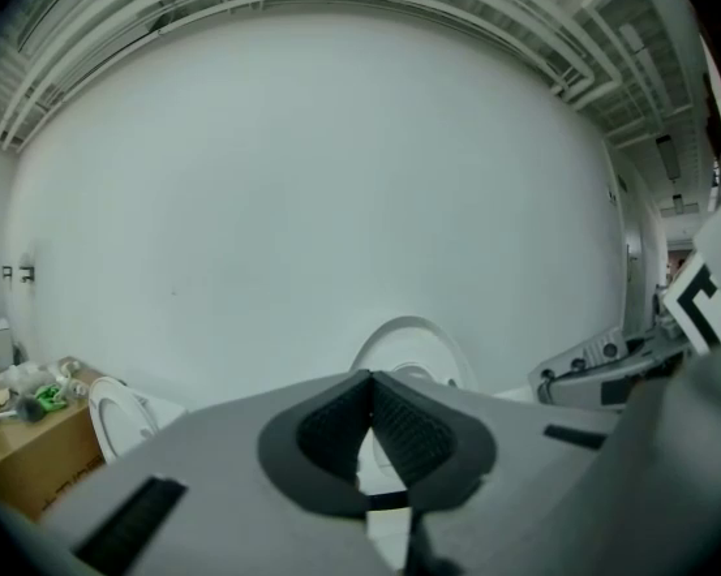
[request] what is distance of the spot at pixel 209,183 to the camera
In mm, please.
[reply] 487 mm
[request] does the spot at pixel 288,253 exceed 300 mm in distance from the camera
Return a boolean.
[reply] True
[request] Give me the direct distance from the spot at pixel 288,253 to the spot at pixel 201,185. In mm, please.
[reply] 380 mm
